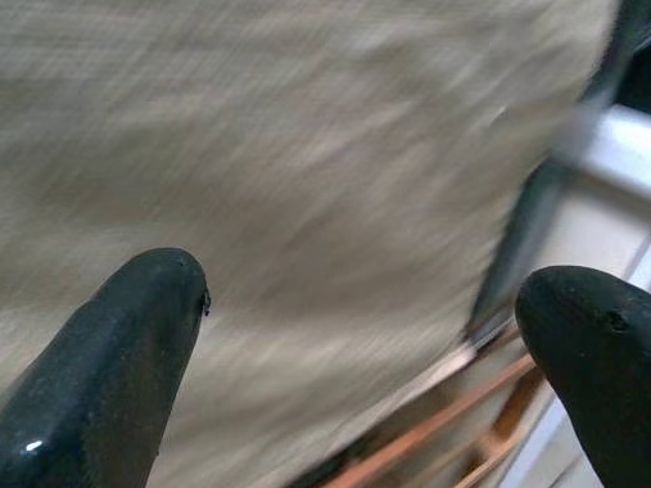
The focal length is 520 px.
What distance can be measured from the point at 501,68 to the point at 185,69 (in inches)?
5.15

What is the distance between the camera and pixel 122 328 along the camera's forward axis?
66 millimetres

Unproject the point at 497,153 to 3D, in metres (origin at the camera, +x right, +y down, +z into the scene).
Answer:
(0.078, -0.042, 0.231)

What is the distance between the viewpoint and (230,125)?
12.9 cm

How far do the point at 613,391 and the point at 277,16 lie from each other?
10.5cm

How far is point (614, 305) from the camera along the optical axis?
7.6 cm

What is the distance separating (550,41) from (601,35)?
0.05m

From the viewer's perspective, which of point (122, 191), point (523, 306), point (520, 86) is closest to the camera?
point (523, 306)

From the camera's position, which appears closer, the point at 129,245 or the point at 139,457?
the point at 139,457

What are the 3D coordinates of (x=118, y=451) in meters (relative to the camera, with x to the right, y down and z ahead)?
(-0.026, 0.026, 0.065)

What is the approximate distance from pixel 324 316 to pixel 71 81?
13.3 cm

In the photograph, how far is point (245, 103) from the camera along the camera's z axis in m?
0.13

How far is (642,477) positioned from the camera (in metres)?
0.07

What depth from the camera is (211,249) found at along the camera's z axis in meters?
0.15

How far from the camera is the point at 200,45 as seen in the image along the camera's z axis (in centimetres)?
11.4

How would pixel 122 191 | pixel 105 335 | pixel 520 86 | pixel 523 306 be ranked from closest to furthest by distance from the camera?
pixel 105 335, pixel 523 306, pixel 122 191, pixel 520 86

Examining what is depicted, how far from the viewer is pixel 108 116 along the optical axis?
0.11 metres

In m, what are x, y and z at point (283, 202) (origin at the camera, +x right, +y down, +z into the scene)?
(-0.013, -0.013, 0.156)

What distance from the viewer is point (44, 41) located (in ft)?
0.31

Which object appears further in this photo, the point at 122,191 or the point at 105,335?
the point at 122,191

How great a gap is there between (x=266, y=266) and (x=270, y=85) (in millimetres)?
62

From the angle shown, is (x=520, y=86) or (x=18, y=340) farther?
(x=520, y=86)

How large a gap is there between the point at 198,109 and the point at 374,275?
0.383 ft
